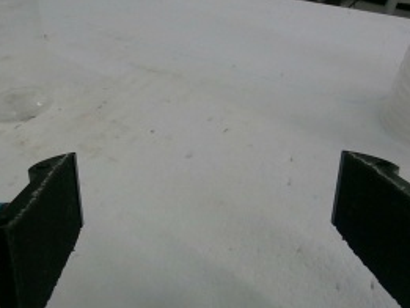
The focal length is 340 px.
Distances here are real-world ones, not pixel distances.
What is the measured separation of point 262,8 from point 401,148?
0.813 feet

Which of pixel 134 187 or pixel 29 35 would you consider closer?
pixel 134 187

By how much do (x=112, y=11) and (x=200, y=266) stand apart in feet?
1.077

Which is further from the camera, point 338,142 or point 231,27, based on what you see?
point 231,27

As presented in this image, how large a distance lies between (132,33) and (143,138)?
0.167 m

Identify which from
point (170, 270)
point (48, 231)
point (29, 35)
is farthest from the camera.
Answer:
point (29, 35)

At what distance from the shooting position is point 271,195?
0.555 ft

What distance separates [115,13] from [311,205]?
0.311 m

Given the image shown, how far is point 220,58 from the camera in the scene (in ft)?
0.930

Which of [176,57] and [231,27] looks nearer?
[176,57]

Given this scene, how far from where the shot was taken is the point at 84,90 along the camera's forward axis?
24.0 cm

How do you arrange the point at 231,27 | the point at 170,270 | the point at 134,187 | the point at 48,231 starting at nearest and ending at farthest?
the point at 48,231, the point at 170,270, the point at 134,187, the point at 231,27

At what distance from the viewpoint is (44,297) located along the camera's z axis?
0.236ft

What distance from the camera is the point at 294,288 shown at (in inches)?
5.25

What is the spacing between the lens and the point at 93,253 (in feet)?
0.455

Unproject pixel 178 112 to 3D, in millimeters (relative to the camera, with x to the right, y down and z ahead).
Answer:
(-18, -27, 221)

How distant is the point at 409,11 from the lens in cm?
161.6

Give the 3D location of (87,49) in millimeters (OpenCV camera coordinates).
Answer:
(-105, -93, 294)

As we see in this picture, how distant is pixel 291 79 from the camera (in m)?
0.259

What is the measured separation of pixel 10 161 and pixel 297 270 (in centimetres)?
15.6

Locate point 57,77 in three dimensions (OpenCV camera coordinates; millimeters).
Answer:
(-114, -59, 254)

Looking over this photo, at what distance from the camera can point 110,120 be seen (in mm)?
212
